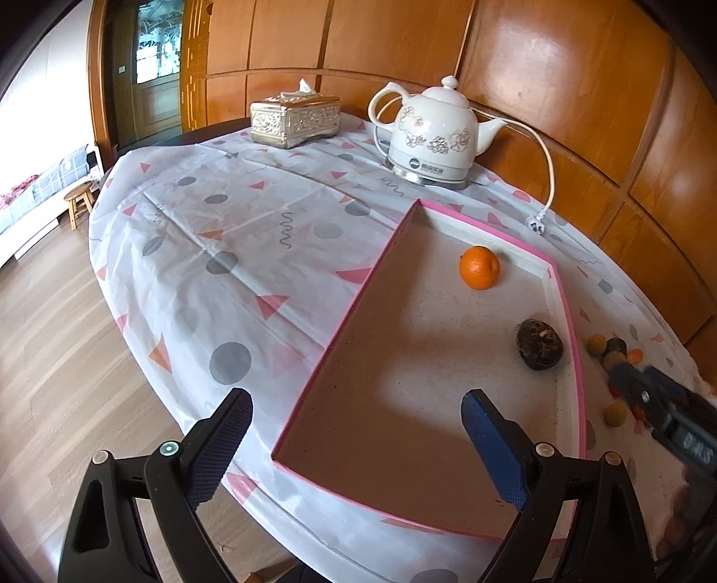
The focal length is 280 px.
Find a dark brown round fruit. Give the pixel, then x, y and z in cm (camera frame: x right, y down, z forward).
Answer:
(539, 344), at (14.6, 2.5, 18.4)

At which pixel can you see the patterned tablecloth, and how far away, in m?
(223, 250), 0.234 m

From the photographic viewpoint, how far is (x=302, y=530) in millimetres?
125

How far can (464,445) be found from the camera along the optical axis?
0.150 m

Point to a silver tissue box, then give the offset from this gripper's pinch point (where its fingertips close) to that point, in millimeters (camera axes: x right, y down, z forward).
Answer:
(295,119), offset (-114, -399, 288)

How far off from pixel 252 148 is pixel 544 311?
549 mm

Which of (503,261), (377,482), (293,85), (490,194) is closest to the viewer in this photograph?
(377,482)

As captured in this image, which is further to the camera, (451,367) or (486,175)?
(486,175)

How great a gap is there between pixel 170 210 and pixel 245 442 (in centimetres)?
29.6

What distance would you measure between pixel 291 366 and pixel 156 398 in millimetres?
127

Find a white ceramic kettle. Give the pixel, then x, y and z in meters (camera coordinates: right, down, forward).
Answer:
(429,134), at (0.111, -0.269, 0.343)

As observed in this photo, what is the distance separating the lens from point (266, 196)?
1.035ft

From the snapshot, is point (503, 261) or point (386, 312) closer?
point (386, 312)

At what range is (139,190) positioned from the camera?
0.305 m

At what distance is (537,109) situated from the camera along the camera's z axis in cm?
31.4

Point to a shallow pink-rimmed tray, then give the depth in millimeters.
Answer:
(345, 323), 167 millimeters

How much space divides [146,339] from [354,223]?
241mm

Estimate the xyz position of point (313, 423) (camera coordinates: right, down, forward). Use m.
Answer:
(-0.025, 0.063, 0.147)

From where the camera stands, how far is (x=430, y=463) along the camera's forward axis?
0.463 feet

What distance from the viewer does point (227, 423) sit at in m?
0.086

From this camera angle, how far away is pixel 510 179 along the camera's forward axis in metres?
0.438

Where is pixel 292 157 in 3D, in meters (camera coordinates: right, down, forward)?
(-0.110, -0.268, 0.413)
